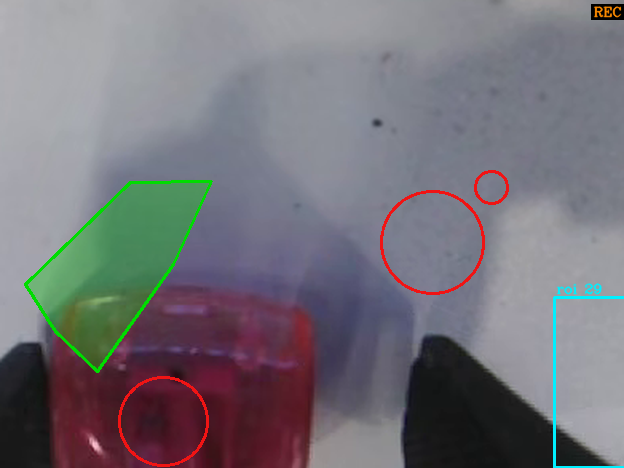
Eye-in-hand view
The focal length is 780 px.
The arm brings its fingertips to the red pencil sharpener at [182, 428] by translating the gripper 0.006 m left, 0.001 m down and 0.013 m back.
